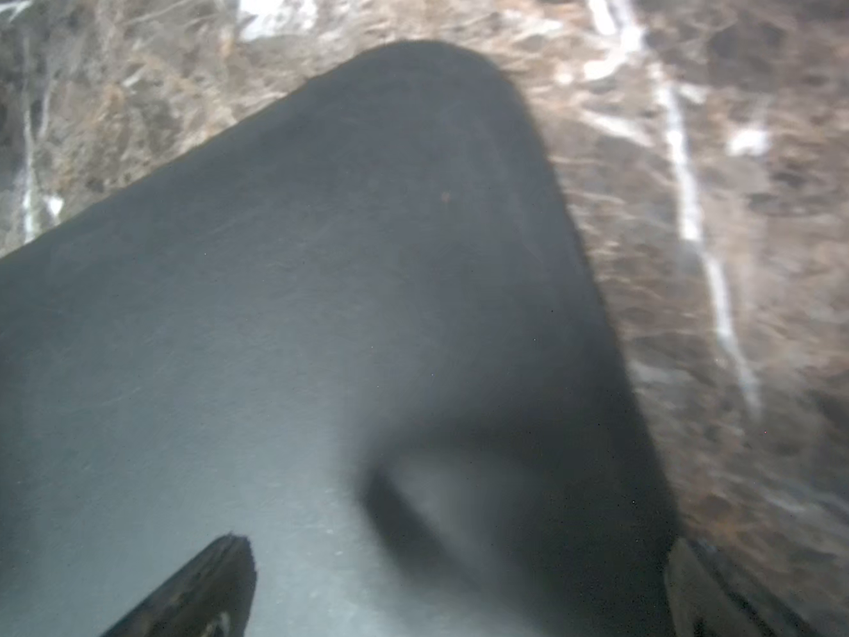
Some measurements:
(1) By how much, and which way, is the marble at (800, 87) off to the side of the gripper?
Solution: Right 3.1 inches
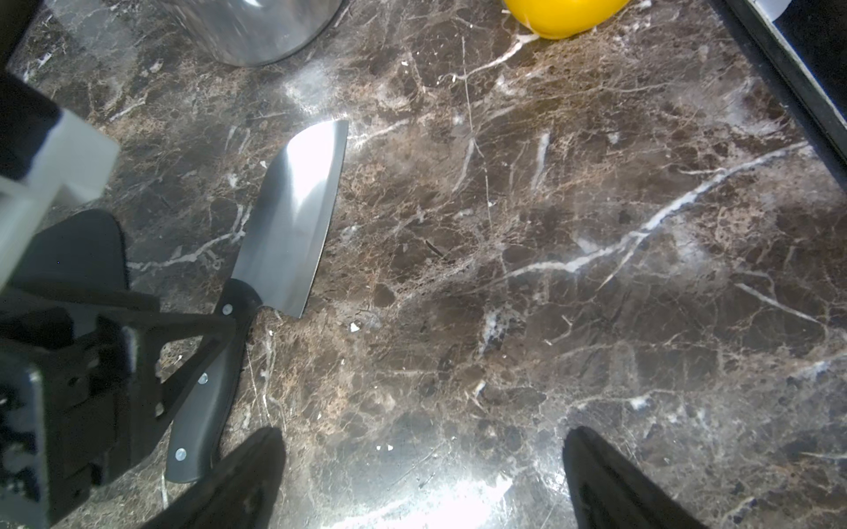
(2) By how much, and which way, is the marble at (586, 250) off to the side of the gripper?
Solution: Right 4.4 inches
